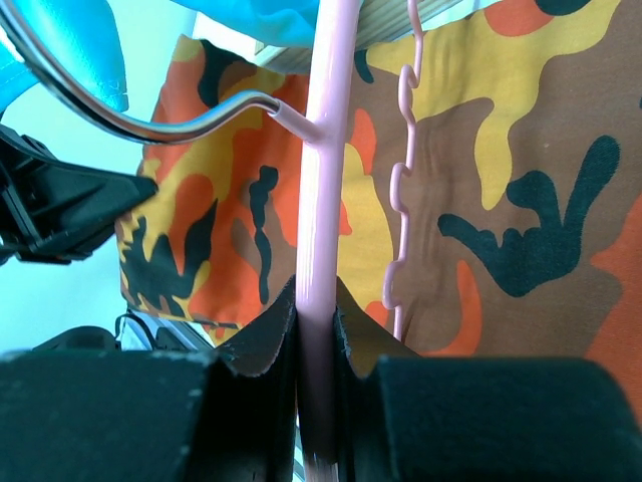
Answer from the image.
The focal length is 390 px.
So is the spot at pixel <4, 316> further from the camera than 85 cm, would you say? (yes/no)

no

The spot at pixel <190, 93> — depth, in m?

0.260 m

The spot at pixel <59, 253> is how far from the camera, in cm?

27.7 cm

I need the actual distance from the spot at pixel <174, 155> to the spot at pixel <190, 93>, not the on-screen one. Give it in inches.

1.7 in

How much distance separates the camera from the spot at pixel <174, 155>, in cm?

27.6 cm

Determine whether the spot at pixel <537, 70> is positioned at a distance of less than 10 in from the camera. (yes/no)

yes

